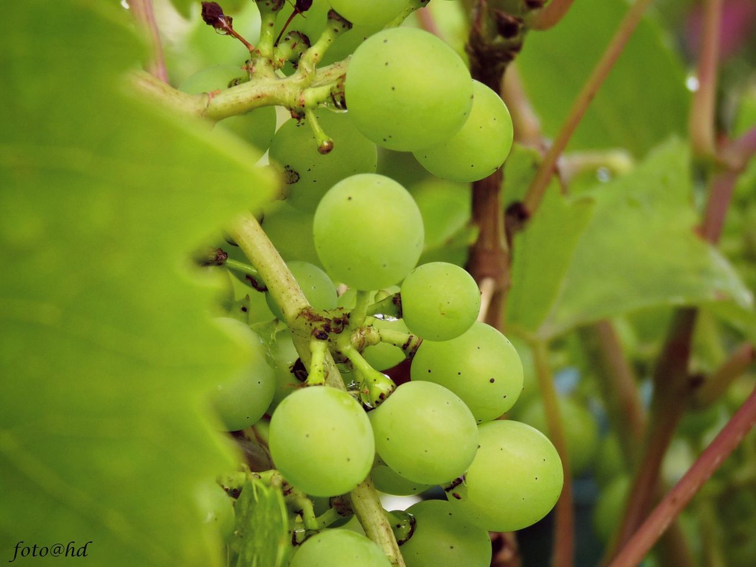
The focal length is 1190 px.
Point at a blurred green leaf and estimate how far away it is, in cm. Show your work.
Location: (544, 257)
Endpoints: (518, 326), (566, 199)
Size in pixels = sqrt((566 - 518)**2 + (326 - 199)**2) = 136 px
True size ~ 2.3 cm
Distance from the camera = focal length * true size / size in pixels = 1190 * 2.3 / 136 = 20.1 cm
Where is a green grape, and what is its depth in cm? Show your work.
Location: (407, 89)
Endpoints: (349, 64), (466, 115)
Size in pixels = sqrt((466 - 349)**2 + (115 - 64)**2) = 128 px
True size ~ 1.4 cm
Distance from the camera = focal length * true size / size in pixels = 1190 * 1.4 / 128 = 13.0 cm
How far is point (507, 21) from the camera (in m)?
0.160
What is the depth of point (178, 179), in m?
0.114
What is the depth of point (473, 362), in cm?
13.9
